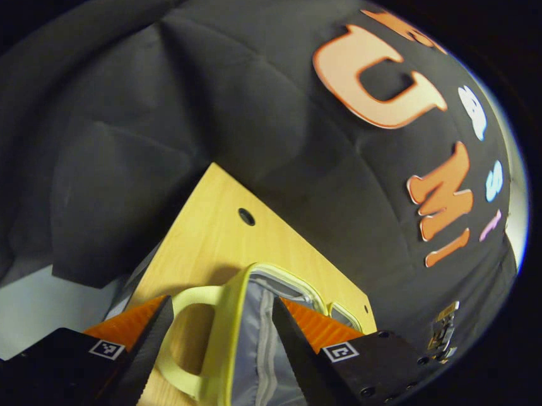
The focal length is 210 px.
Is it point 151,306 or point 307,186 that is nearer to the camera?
point 151,306

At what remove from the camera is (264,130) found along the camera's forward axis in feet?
1.637

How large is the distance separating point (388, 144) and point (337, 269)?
55.2cm

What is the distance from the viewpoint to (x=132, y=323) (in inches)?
2.93

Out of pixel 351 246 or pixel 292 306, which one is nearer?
pixel 292 306

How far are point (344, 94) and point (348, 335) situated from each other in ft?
1.730

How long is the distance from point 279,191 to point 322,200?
0.469ft

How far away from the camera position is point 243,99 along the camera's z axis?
1.472ft

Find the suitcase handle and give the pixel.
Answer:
(188, 338)

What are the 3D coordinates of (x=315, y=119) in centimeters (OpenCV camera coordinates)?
(12.3, -23.9, 47.0)

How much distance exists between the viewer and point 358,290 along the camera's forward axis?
0.743m

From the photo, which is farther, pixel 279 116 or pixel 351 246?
pixel 351 246

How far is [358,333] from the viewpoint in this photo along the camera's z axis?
86mm

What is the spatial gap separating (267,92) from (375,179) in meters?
0.424

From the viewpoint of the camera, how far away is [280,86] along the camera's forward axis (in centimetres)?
42.0

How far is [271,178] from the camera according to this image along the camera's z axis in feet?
2.001

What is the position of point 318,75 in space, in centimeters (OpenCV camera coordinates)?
(13.9, -34.9, 39.2)

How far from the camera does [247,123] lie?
0.488 metres
